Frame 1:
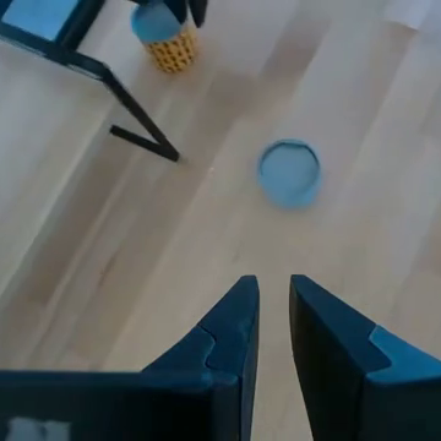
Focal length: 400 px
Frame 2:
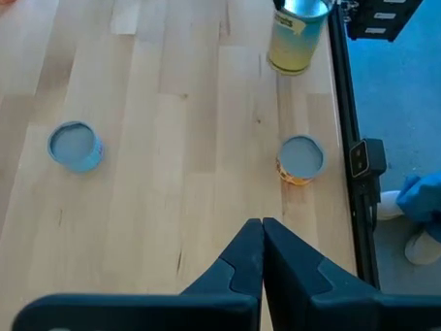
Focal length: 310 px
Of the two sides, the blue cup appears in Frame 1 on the right.
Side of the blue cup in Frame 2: left.
